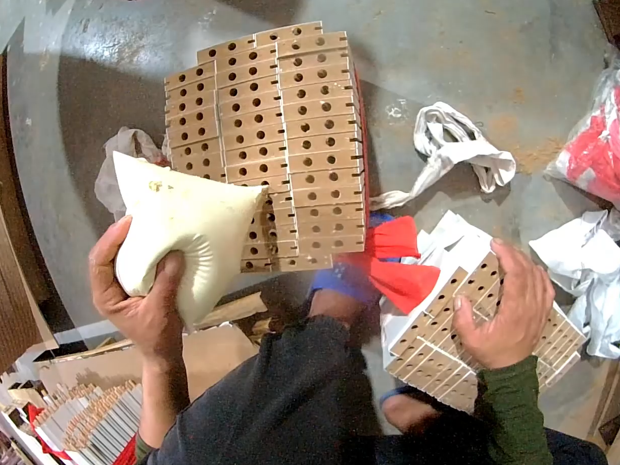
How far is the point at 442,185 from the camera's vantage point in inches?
16.66

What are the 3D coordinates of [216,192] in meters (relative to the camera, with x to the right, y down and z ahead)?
(-0.068, -0.029, 0.218)

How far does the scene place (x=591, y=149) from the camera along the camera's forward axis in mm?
288

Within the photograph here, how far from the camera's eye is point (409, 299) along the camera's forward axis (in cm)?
30.9

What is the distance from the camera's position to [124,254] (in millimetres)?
189

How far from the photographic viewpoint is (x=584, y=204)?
0.37 meters

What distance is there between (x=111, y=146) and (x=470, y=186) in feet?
1.91

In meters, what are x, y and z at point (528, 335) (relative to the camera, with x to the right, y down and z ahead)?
(0.217, 0.099, 0.241)

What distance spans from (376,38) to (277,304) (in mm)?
442

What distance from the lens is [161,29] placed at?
0.43m

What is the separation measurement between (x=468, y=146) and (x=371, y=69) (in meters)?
0.17

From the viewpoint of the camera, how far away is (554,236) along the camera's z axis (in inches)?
15.44

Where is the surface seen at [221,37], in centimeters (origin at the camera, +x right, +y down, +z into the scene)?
(-15.0, -32.3, 42.4)

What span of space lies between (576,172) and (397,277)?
33.2 cm

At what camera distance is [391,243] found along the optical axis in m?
0.32

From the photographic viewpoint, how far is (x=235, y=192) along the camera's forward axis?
0.769 ft
